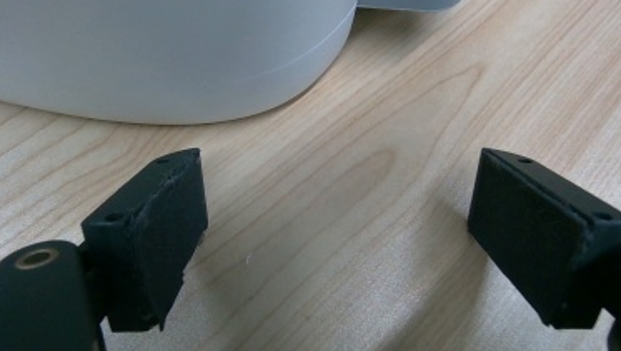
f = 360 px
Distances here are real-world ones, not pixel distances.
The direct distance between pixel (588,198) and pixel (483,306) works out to 4.2 cm.
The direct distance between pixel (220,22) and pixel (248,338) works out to 7.8 cm.
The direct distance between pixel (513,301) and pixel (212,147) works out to 9.8 cm.
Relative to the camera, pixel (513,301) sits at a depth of 9.5 cm.
